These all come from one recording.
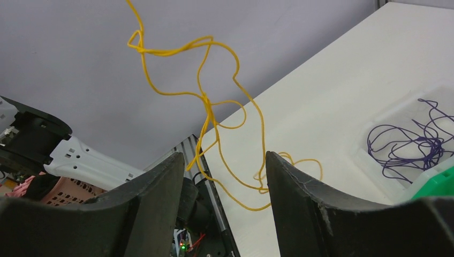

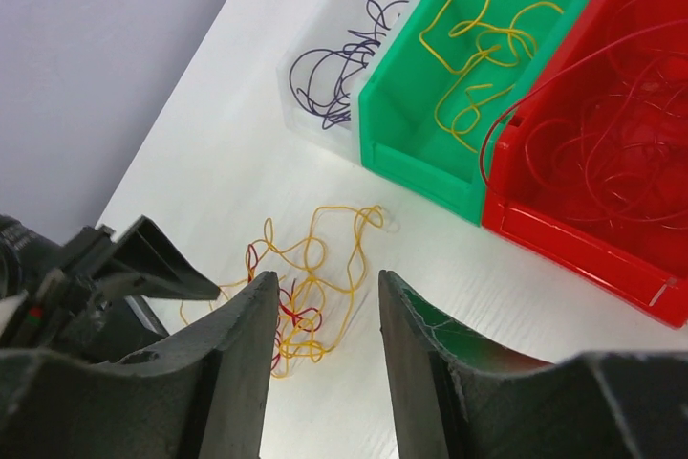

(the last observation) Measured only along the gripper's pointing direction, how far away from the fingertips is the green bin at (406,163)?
158 millimetres from the fingertips.
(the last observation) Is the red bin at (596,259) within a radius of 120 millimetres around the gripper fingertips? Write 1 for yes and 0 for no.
0
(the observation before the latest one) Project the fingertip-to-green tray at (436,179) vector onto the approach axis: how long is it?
That'd be 52 millimetres.
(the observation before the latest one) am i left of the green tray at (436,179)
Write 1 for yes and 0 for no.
1
